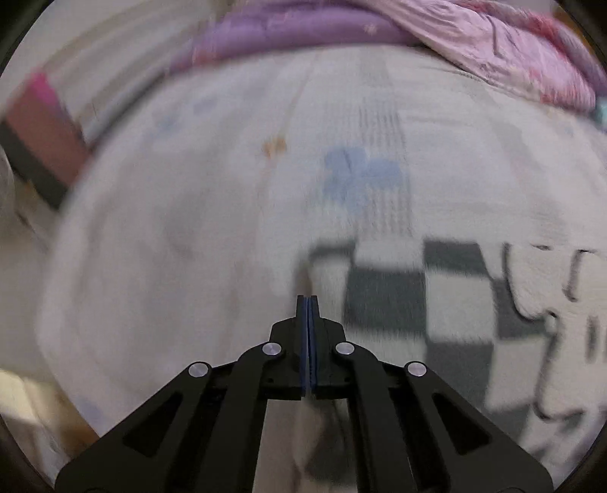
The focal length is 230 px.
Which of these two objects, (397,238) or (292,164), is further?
(292,164)

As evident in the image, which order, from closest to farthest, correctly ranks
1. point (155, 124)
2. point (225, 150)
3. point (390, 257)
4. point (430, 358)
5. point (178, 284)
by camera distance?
point (430, 358)
point (390, 257)
point (178, 284)
point (225, 150)
point (155, 124)

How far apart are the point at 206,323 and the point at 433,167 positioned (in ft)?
0.867

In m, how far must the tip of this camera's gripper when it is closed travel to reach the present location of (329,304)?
0.041

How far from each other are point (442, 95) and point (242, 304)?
0.399 meters

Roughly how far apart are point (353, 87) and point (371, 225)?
0.918 feet

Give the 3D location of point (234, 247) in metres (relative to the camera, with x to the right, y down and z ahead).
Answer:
(-0.068, 0.002, 0.221)

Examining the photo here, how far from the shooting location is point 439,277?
0.152 meters

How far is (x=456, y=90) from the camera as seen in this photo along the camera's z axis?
27.8cm

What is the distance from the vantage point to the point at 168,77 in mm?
563

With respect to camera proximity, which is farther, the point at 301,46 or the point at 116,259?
the point at 301,46

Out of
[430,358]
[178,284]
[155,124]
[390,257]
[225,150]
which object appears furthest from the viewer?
[155,124]

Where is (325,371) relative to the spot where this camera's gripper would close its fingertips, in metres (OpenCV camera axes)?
(0.008, 0.009, -0.059)

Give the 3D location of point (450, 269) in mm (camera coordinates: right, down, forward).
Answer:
(113, 19, 153)

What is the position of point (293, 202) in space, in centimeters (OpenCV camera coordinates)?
(-1.0, -4.1, 22.5)

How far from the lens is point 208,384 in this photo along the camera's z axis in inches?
2.40

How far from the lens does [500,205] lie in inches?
6.49

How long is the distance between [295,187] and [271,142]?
0.308 ft

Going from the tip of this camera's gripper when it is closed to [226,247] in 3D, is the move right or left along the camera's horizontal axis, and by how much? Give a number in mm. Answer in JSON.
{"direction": "left", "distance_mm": 77}

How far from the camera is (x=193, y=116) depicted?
374 mm

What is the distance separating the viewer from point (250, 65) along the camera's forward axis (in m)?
0.456

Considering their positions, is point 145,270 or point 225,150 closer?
point 145,270

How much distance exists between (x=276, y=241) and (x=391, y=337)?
0.424 ft

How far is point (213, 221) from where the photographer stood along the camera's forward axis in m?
0.240

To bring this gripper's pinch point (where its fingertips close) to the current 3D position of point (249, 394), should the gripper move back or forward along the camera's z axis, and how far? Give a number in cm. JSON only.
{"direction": "back", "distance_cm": 7.3}

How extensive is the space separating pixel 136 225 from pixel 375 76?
0.470 meters

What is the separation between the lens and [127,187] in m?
0.319
